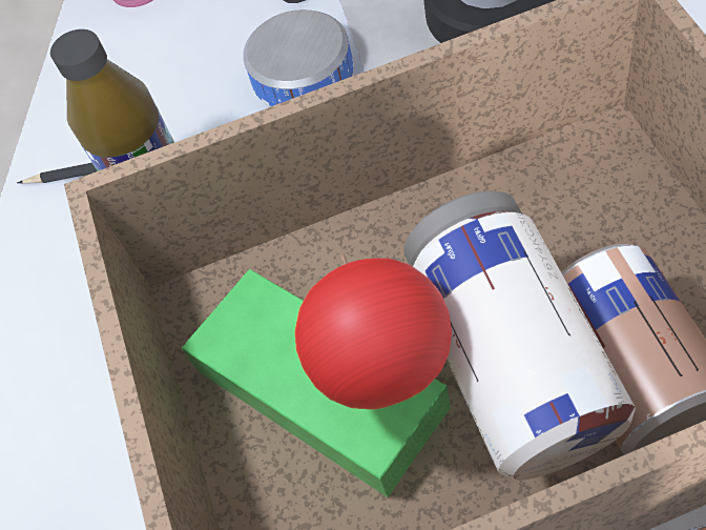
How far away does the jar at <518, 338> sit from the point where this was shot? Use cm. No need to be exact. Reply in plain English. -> Close to 48 cm.
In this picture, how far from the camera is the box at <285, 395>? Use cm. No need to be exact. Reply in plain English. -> 57 cm from the camera.
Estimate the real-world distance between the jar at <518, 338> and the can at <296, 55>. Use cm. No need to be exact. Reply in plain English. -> Around 34 cm.
